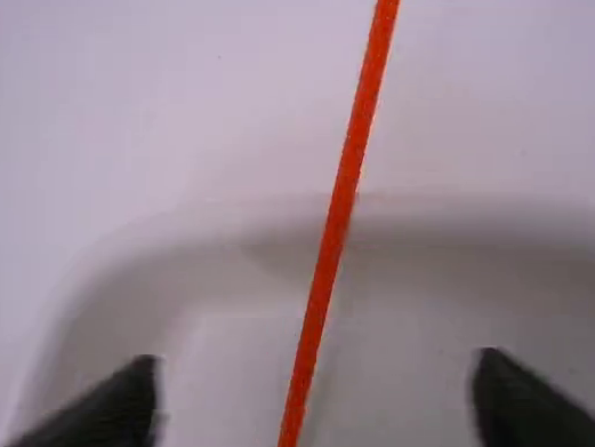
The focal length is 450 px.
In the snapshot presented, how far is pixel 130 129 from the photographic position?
0.695 feet

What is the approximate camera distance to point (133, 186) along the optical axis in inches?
7.88

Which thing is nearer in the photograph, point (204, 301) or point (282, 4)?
point (204, 301)

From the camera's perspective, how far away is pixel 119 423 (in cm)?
7.6

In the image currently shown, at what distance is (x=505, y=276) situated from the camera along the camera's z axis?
0.436 ft

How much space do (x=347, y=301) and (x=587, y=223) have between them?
0.254ft

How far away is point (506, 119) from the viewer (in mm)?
151

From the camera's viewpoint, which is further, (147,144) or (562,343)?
(147,144)

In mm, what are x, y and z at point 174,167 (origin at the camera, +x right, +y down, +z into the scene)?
(-53, -24, 195)

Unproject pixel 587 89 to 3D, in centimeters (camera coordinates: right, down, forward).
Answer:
(9.7, -4.5, 14.4)

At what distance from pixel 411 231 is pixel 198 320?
0.277 ft

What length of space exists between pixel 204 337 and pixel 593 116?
15.2 cm

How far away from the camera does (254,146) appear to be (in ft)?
0.604

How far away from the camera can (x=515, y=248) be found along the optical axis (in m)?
0.133

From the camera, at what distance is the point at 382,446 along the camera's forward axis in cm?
13.2

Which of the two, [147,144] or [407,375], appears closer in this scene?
[407,375]

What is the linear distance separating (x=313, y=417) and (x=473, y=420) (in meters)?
0.048

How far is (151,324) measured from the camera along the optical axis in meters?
0.159

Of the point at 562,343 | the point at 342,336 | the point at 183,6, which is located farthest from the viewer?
the point at 183,6

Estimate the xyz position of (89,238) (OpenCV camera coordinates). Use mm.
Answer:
(-91, 6, 199)

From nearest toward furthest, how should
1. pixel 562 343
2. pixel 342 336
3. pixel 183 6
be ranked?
1. pixel 562 343
2. pixel 342 336
3. pixel 183 6

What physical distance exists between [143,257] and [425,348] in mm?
91

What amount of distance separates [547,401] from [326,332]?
0.086 m
